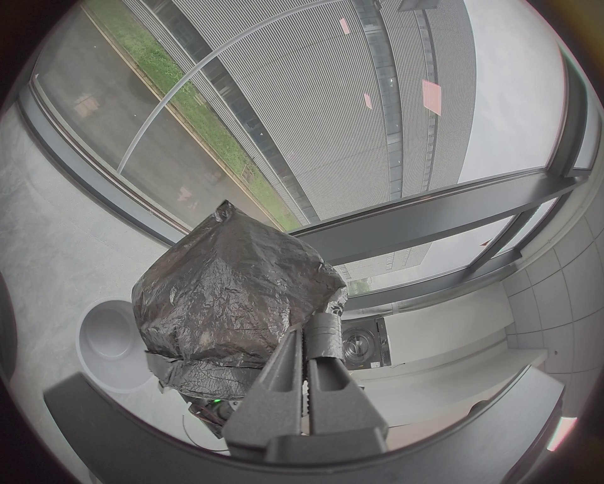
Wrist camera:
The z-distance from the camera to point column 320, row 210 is 61.1 cm.
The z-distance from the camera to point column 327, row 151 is 40.8 cm.
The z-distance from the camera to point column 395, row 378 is 183.4 cm.
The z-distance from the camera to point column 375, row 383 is 189.7 cm.
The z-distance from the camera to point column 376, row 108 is 34.3 cm.
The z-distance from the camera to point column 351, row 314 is 202.2 cm.
